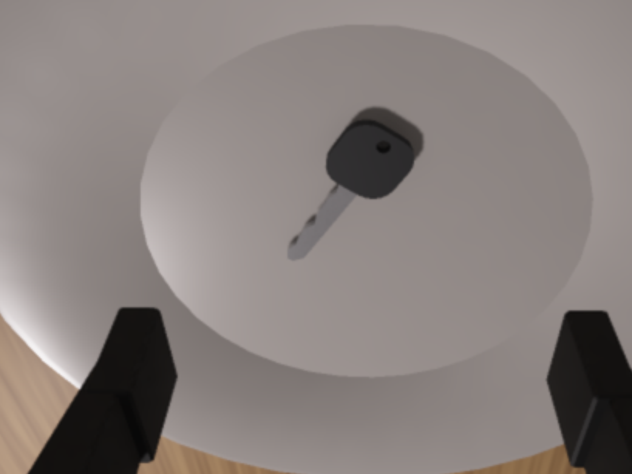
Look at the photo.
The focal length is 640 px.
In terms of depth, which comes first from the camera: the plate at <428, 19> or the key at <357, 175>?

The plate is in front.

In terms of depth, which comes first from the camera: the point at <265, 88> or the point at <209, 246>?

The point at <265, 88> is in front.

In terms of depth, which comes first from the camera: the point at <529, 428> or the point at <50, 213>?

The point at <50, 213> is in front.

